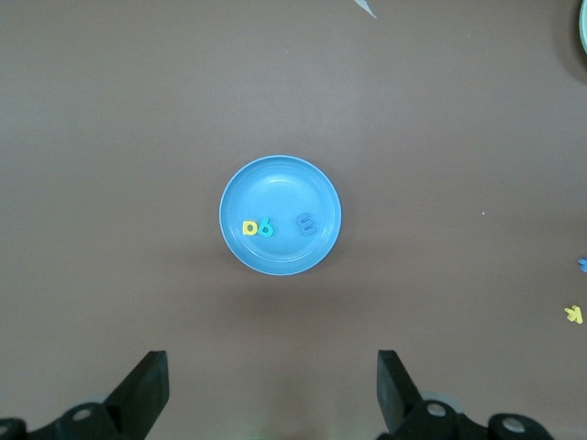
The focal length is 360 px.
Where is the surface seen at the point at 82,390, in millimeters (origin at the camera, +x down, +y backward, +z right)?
(310, -653, -398)

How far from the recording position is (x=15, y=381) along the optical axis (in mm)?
649

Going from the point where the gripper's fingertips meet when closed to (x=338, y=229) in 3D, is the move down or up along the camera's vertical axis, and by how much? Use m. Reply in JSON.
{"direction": "up", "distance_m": 0.053}

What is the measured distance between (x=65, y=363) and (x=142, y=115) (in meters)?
0.47

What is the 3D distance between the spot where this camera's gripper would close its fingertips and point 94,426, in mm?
81

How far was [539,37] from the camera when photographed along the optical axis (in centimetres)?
55.6

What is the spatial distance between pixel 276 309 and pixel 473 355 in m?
0.37

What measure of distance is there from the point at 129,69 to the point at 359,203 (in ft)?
1.41

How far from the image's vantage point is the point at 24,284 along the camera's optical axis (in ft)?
2.03

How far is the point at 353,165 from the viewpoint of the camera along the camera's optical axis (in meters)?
0.59

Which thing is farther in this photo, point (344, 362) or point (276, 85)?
point (344, 362)

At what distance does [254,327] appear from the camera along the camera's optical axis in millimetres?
634

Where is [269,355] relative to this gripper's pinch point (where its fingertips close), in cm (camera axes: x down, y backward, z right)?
(17.6, -47.8, -3.9)

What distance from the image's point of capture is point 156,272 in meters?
0.62

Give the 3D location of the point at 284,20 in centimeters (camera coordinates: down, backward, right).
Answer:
(-31.7, -55.0, -1.8)

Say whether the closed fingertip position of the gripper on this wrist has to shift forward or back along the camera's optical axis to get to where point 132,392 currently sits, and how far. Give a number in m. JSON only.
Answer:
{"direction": "back", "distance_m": 0.047}

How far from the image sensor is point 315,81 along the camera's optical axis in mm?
565

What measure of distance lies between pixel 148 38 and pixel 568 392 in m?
0.96

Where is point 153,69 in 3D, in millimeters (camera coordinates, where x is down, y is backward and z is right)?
(-246, -561, -227)

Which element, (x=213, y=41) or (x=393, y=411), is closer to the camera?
(x=393, y=411)

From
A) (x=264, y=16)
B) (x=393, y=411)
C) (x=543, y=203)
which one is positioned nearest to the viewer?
(x=393, y=411)

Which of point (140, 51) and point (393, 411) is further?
point (140, 51)

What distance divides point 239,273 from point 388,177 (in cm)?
30.1

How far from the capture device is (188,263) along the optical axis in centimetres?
61.4

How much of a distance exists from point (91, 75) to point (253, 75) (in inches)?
10.21

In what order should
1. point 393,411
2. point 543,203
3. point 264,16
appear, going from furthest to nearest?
point 543,203
point 264,16
point 393,411

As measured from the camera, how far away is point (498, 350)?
0.64 metres
